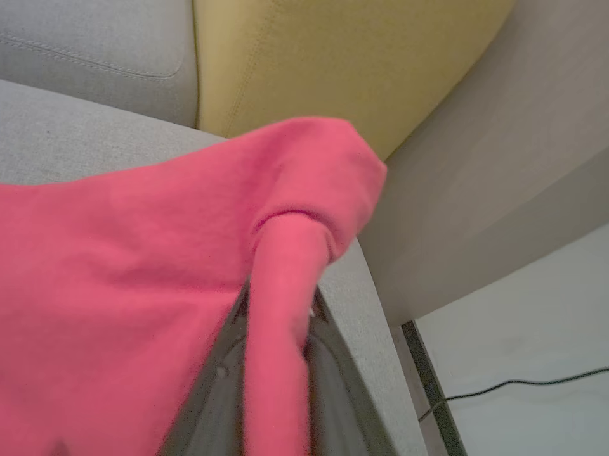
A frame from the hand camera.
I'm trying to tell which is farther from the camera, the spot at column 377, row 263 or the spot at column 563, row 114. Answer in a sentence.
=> Out of the spot at column 377, row 263 and the spot at column 563, row 114, the one further from the camera is the spot at column 377, row 263.
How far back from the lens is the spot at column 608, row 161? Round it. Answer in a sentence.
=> The distance between the camera and the spot at column 608, row 161 comes out to 0.33 metres.
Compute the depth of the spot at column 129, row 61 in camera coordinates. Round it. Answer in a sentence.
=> The estimated depth of the spot at column 129, row 61 from the camera is 0.40 metres.
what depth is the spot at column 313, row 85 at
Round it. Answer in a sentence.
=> The depth of the spot at column 313, row 85 is 0.40 metres.
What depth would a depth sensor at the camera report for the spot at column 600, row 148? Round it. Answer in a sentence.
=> From where the picture was taken, the spot at column 600, row 148 is about 0.32 metres away.
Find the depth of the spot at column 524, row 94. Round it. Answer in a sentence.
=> The range from the camera to the spot at column 524, row 94 is 0.39 metres.
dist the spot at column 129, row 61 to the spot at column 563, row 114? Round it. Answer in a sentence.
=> The Euclidean distance from the spot at column 129, row 61 to the spot at column 563, row 114 measures 0.51 metres.
